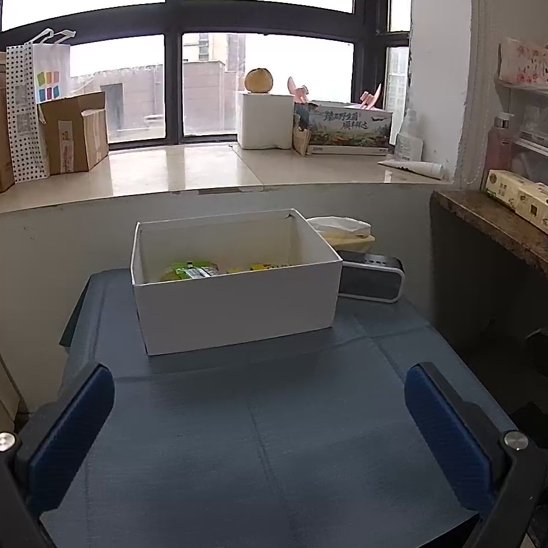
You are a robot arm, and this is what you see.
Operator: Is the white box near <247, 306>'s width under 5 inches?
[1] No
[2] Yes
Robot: 1
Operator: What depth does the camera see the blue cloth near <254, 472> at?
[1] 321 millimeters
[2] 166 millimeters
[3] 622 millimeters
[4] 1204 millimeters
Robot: 1
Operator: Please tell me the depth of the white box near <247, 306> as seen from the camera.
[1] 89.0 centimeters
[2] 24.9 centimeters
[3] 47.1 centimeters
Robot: 3
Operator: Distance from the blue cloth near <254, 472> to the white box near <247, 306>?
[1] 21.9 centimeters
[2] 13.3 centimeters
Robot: 1
